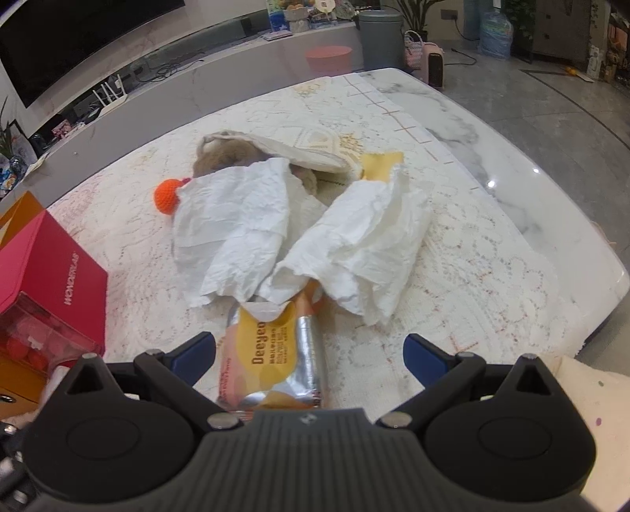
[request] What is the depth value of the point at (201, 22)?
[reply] 117.9 cm
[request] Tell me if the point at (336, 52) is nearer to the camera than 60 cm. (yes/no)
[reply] no
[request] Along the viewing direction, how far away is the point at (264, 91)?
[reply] 145.6 cm
